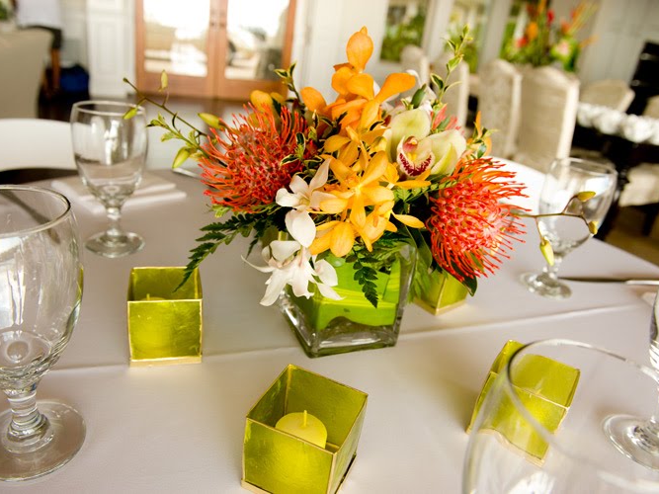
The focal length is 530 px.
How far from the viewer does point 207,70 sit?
5.90m

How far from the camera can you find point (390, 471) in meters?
0.46

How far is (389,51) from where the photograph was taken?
21.7 ft

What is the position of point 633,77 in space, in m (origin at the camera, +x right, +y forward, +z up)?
(4.00, 6.97, 2.23)

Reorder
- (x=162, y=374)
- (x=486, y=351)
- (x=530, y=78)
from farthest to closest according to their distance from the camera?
(x=530, y=78) > (x=486, y=351) > (x=162, y=374)

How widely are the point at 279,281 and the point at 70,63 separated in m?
6.23

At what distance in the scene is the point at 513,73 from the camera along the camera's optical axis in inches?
120

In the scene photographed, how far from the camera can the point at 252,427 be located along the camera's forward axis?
1.33ft

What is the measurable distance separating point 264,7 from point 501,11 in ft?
10.2

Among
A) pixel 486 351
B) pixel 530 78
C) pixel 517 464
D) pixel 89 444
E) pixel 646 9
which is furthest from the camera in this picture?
pixel 646 9

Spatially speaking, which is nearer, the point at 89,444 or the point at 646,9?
the point at 89,444

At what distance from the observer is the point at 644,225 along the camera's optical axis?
340cm

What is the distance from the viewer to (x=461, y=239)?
51 cm

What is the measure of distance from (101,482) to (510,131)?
126 inches

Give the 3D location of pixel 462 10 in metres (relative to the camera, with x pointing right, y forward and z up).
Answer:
(1.69, 6.73, 3.01)

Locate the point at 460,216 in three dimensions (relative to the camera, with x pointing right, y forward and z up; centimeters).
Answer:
(12, 50, 3)

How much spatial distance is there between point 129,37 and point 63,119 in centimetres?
159

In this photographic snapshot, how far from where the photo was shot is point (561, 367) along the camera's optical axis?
384 mm

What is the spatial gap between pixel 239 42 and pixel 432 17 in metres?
2.40

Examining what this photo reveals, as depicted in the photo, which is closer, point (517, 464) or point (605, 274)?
point (517, 464)

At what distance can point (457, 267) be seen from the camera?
57 cm

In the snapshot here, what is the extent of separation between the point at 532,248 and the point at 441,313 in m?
0.37

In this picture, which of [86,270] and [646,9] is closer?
[86,270]
